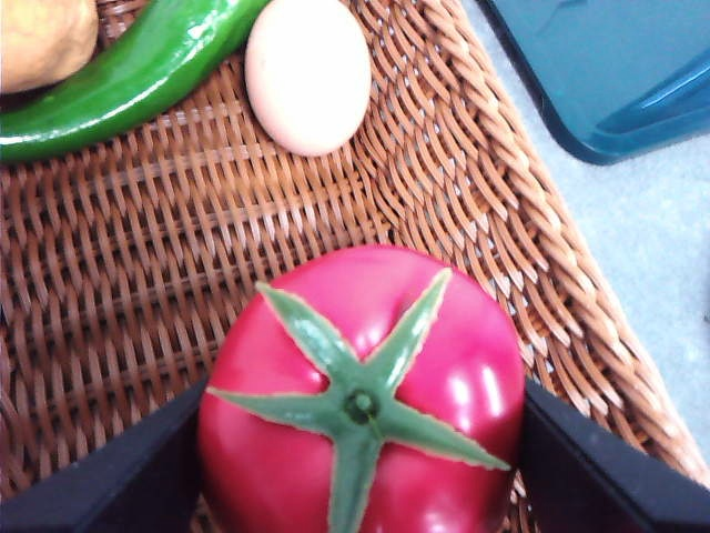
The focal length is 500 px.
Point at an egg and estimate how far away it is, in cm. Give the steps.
Location: (308, 72)
Endpoints: (245, 78), (371, 78)
Size in the image = 371 − 245 = 126 px
Real size ≈ 4.3 cm
Distance from the camera = focal length × real size / size in the image = 500 × 4.3 / 126 = 17.1 cm
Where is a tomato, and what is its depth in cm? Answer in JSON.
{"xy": [366, 389], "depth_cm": 8.4}
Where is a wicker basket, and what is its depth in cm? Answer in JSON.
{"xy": [134, 289], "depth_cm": 17.1}
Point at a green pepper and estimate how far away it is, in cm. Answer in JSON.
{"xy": [123, 78], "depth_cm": 16.7}
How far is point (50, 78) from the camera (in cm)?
15.4
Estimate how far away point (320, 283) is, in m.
0.10
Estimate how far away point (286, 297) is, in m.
0.09
